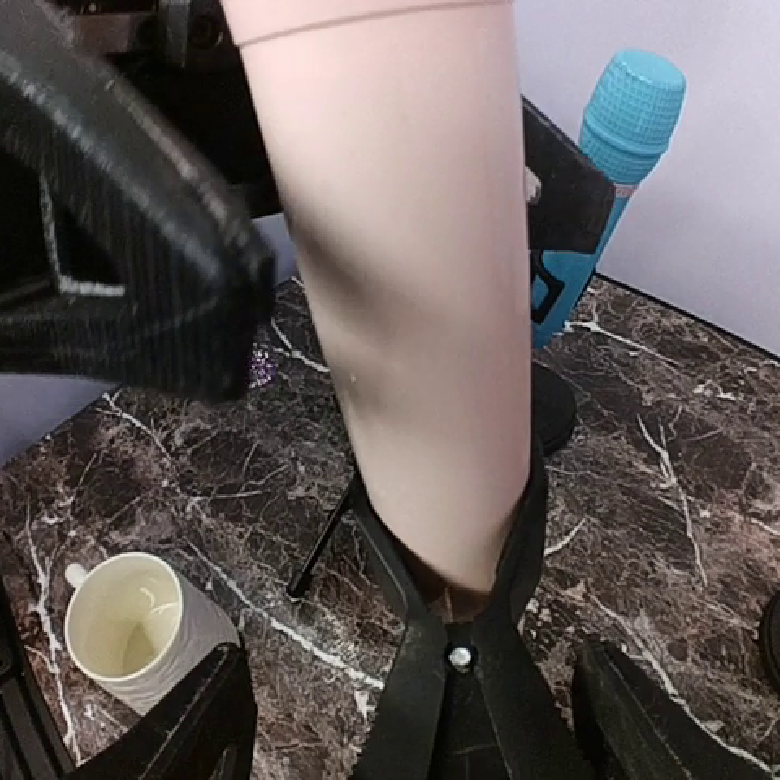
To push the microphone at (631,114) aside, should the gripper travel along the right or left part of the frame?
A. left
B. right

B.

If the microphone at (631,114) were pushed directly away from the centre of the photo, which way would it move in the image, right or left?
A. right
B. left

A.

